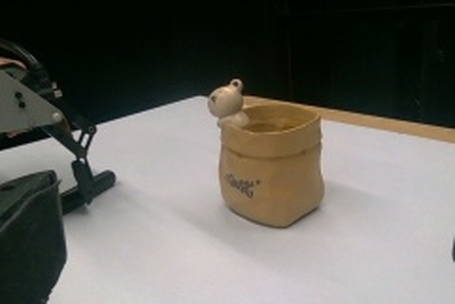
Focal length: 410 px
Does the small tan bag-shaped holder near (x=269, y=165) fit in 1 inch of space side to side? Write 1 for yes and 0 for no.
Answer:
0
